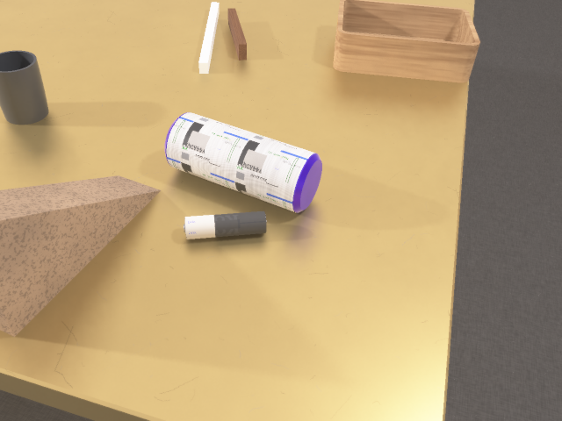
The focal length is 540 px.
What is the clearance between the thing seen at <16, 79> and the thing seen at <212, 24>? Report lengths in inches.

approx. 7 inches

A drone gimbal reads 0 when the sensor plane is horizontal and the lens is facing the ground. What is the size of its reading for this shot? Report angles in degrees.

approx. 48 deg

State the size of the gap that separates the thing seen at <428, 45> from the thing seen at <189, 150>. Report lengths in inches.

approx. 9 inches

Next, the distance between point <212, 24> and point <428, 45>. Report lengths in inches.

approx. 11 inches

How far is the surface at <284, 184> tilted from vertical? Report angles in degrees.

approx. 25 deg

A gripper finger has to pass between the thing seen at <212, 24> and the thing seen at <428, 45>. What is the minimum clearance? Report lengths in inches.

approx. 6 inches

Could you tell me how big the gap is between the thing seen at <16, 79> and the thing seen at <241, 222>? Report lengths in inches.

approx. 9 inches

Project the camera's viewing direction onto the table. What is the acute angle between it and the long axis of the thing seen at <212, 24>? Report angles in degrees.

approx. 3 deg

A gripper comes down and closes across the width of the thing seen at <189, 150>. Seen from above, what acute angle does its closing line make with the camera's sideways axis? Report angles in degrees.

approx. 66 deg

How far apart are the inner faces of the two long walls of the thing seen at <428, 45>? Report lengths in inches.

approx. 4 inches

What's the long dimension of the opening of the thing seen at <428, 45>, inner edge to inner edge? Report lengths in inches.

approx. 6 inches

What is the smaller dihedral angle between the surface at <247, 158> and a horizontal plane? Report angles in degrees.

approx. 42 deg

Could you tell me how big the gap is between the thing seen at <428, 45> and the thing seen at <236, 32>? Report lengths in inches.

approx. 4 inches

